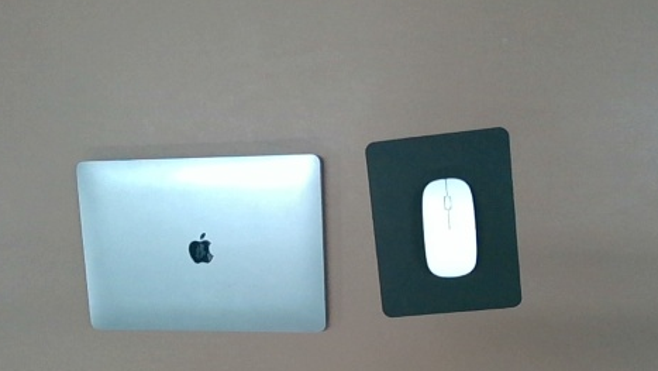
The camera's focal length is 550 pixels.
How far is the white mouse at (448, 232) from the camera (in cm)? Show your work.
Physical size ≈ 11.4 cm
Edges: (445, 178), (452, 276)
Size in the image = √((452 - 445)² + (276 - 178)²) = 98 px
Distance = focal length × physical size / size in the image = 550 × 11.4 / 98 = 64.0 cm
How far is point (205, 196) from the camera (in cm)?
65.2
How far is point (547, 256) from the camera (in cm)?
63.0
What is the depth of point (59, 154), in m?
0.67
